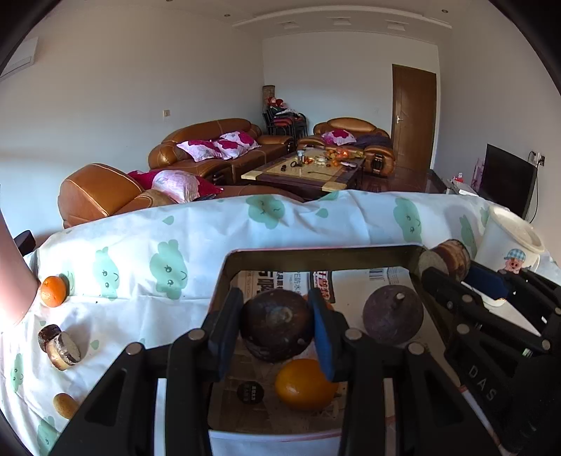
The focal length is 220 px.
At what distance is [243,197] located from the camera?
24.5cm

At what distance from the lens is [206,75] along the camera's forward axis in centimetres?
243.3

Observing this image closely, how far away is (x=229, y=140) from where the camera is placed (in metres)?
2.56

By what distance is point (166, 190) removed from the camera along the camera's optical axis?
3.632 feet

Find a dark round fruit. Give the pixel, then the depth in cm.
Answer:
[276,328], 9.2 cm

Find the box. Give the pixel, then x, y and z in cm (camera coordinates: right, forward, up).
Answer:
(316,250), at (3.7, 18.9, -1.0)

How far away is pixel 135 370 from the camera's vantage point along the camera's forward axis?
1.98 inches

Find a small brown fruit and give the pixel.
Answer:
(65,405)

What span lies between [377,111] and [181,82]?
3.40 m

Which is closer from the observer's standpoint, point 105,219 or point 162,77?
point 105,219

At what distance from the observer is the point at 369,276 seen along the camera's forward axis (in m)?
0.21

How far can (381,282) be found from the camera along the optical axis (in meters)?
0.20

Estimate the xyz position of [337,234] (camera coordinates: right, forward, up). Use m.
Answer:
(0.065, 0.216, 0.006)

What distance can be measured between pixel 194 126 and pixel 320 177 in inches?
77.34

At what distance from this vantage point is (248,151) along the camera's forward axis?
105.32 inches

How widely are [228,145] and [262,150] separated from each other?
1.649 ft

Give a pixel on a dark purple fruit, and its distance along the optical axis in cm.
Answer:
[392, 319], 12.6 cm

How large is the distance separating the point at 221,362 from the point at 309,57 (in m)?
4.76

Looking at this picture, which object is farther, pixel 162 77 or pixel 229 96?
pixel 229 96

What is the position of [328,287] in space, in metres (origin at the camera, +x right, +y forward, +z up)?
(0.053, 0.202, -0.047)

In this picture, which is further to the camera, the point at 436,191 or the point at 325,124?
the point at 325,124
